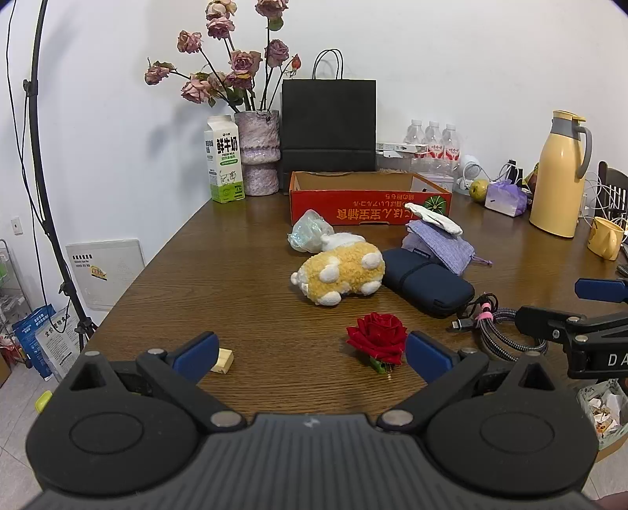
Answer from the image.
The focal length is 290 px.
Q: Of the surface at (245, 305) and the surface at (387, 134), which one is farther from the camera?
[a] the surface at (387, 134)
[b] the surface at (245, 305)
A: a
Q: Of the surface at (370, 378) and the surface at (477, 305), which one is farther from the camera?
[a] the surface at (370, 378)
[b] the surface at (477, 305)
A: b
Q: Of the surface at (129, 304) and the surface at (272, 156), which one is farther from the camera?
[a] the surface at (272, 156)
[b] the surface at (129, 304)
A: a
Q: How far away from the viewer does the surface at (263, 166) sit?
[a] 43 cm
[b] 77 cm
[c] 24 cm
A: b
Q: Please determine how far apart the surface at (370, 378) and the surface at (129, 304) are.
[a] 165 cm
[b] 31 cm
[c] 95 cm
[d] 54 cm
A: b
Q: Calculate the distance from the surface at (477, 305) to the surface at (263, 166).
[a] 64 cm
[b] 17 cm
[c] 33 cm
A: a
